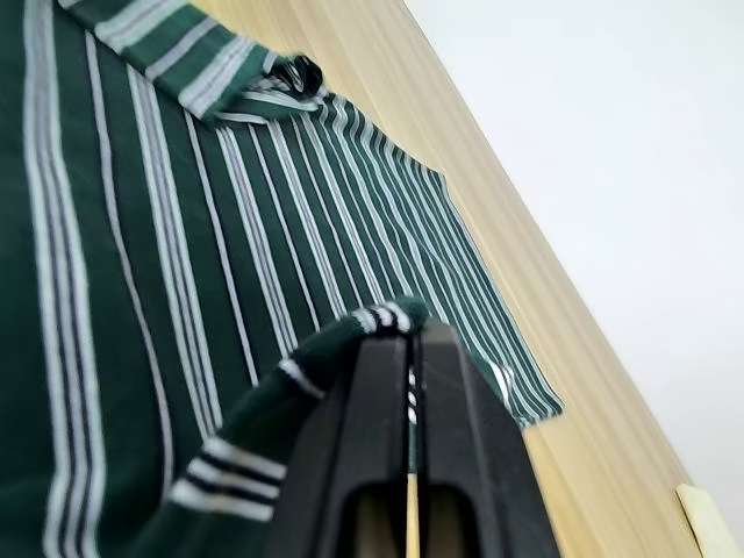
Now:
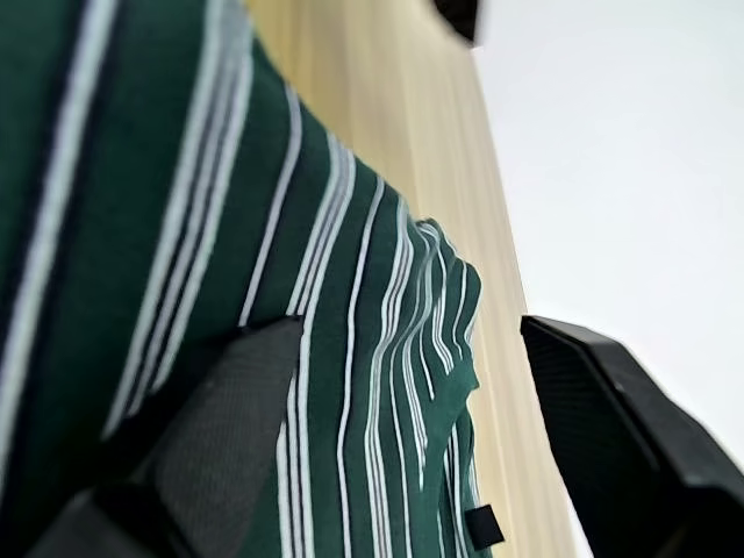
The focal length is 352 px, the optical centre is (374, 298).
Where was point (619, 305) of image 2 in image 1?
[570, 128]
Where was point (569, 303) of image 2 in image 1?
[532, 146]
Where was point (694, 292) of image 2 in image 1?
[623, 91]
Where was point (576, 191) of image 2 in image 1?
[508, 53]
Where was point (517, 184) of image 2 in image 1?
[462, 69]
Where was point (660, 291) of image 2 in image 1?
[598, 102]
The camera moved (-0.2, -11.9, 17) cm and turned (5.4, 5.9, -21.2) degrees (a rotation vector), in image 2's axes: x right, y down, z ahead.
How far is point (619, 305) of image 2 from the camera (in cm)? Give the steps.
In image 1: (570, 128)
Lens distortion: small
Without the rotation = (570, 128) rotated by (-5.4, -5.9, 21.2) degrees = (558, 243)
Parallax in y = 243 − 305 = -62 px
Pixels from centre = 243 − 298 = -55 px
Depth = (focal length × move down − pixels from centre × move ahead) ÷ parallax = (352 × (-11.9) − (-55) × 17) ÷ (-62) = (-4188.8 − (-935)) ÷ (-62) = -3253.8 ÷ (-62) = 52.5 cm
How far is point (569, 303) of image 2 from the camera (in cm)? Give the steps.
In image 1: (532, 146)
Lens distortion: small
Without the rotation = (532, 146) rotated by (-5.4, -5.9, 21.2) degrees = (522, 244)
Parallax in y = 244 − 303 = -59 px
Pixels from centre = 244 − 298 = -54 px
Depth = (focal length × move down − pixels from centre × move ahead) ÷ parallax = (352 × (-11.9) − (-54) × 17) ÷ (-59) = (-4188.8 − (-918)) ÷ (-59) = -3270.8 ÷ (-59) = 55.4 cm
